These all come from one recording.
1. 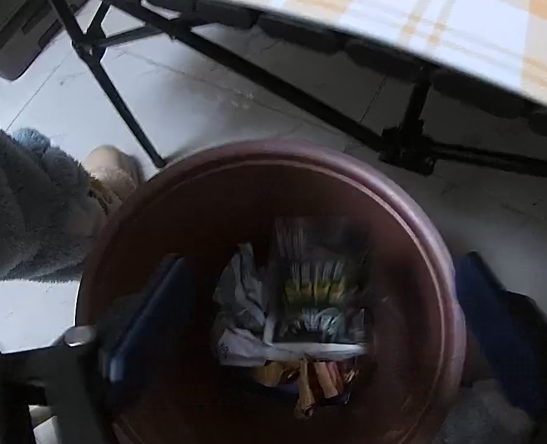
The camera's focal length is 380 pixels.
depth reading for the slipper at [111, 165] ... 62 cm
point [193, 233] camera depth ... 33 cm
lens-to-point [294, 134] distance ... 67 cm
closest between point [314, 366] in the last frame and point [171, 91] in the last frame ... Point [314, 366] in the last frame
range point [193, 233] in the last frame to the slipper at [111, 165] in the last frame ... 37 cm
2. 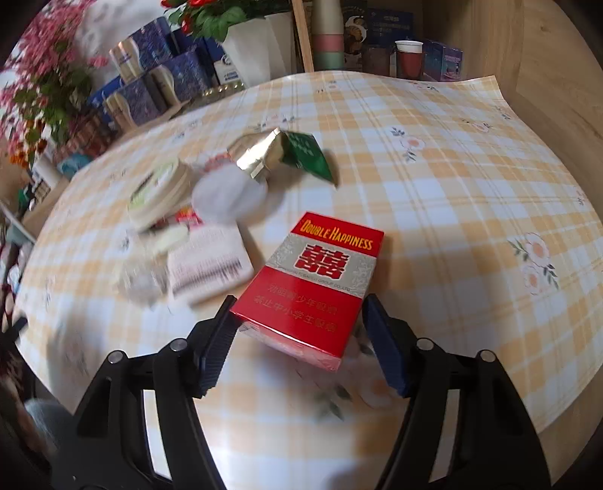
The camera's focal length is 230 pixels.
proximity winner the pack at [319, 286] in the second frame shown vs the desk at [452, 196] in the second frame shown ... The pack
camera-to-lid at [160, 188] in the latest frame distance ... 19 cm
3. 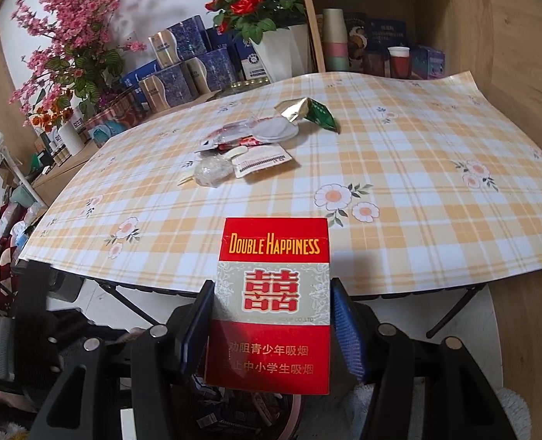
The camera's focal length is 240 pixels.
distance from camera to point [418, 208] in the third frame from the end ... 24 cm
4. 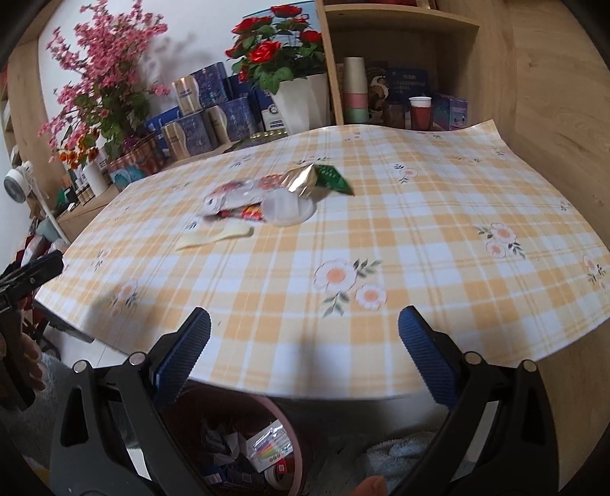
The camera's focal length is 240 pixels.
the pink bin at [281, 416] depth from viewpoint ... 24 cm
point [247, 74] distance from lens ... 55 cm
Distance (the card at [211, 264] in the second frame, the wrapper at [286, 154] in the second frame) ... 11 cm
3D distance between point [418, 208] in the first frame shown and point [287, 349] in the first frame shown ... 17 cm
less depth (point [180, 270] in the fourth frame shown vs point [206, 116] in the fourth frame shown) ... Point [180, 270] in the fourth frame shown
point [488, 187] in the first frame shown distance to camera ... 57 cm
